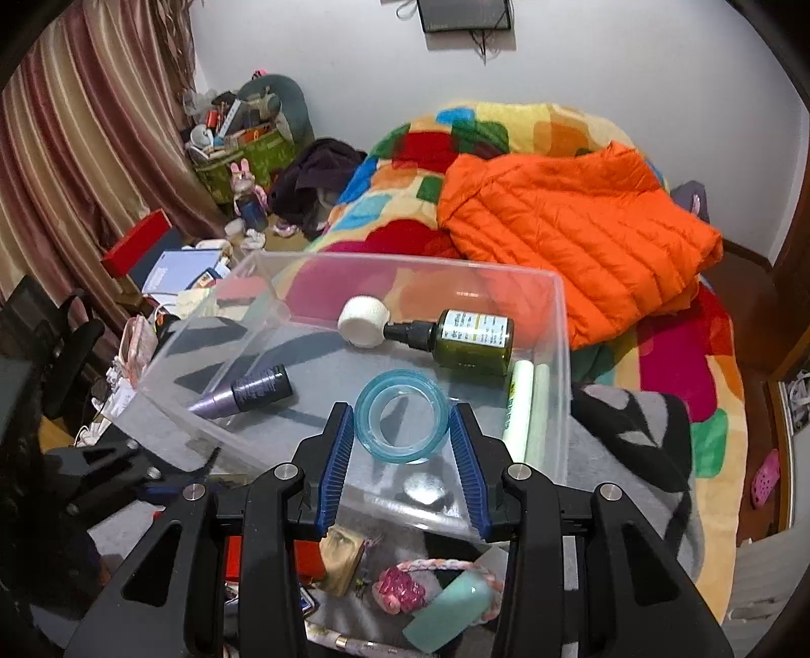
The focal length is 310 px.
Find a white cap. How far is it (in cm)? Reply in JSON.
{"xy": [364, 316], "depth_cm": 23.3}
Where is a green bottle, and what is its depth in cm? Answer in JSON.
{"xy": [459, 339], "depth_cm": 20.2}
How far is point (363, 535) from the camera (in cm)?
15.7
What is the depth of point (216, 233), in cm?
157.2
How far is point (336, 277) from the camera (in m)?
0.245
